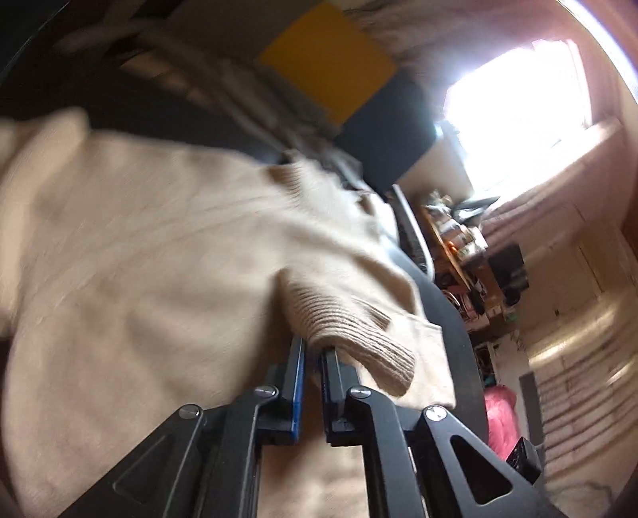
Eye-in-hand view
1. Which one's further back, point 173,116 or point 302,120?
It would be point 302,120.
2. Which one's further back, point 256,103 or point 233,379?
It would be point 256,103.
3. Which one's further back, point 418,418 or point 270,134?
It would be point 270,134.
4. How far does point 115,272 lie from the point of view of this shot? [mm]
Roughly 99 millimeters from the viewpoint.
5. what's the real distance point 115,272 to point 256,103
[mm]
Best guess: 581 millimeters.
